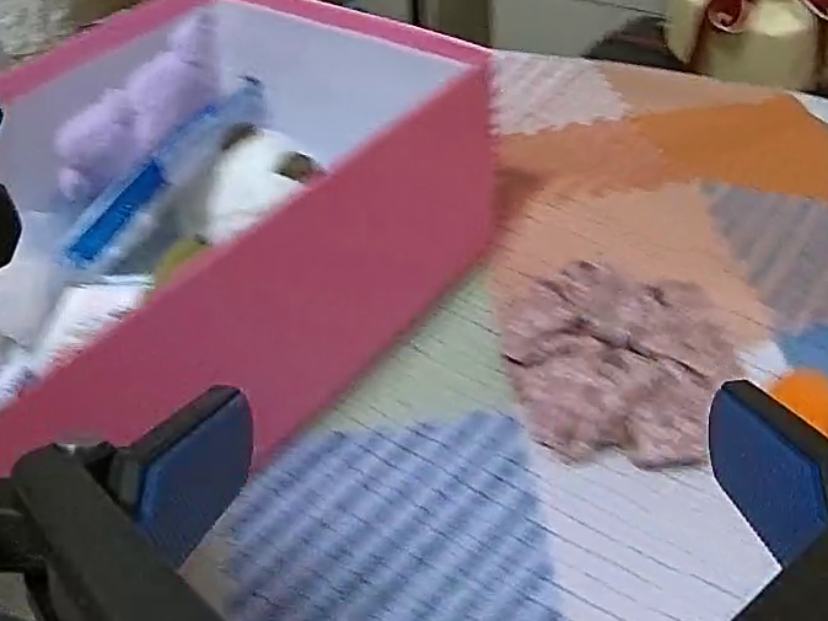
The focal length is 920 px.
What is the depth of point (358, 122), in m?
0.490
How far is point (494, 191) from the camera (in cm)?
45.3
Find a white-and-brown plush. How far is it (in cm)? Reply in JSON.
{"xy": [252, 181], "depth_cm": 41.6}
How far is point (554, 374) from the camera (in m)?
0.372
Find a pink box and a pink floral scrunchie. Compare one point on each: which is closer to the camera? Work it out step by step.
Pink box: pixel (270, 298), depth ≈ 32.7 cm
Pink floral scrunchie: pixel (614, 359), depth ≈ 36.9 cm
Compare the depths: 32.7 < 36.9
Answer: pink box
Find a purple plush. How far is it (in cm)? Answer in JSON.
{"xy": [129, 107], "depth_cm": 45.2}
